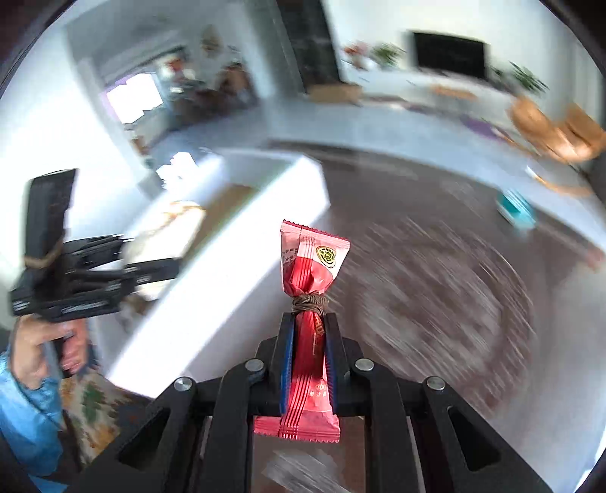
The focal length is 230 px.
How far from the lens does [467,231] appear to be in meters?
0.354

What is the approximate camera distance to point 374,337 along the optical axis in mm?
294

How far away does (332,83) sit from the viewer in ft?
8.605

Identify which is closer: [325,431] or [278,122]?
[325,431]

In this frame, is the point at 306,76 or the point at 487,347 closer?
the point at 487,347

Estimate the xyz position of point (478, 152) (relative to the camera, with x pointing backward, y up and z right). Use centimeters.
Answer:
(-138.1, 89.0, 141.0)

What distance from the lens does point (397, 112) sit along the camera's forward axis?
200.8 centimetres

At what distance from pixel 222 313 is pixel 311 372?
0.297m

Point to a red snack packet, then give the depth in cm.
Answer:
(309,288), 13.2 cm

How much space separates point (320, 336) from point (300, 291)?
29 millimetres

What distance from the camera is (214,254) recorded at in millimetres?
319

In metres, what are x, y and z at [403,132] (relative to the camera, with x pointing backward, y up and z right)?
(-1.724, 1.132, 0.857)

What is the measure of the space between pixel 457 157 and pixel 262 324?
6.042ft

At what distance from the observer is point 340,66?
231.8 cm

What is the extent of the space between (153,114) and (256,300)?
202.70 inches

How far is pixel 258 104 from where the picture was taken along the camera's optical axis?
3.393 m

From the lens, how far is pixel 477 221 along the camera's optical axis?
361 millimetres

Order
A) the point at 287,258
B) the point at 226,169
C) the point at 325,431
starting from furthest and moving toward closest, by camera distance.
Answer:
the point at 226,169 > the point at 287,258 > the point at 325,431
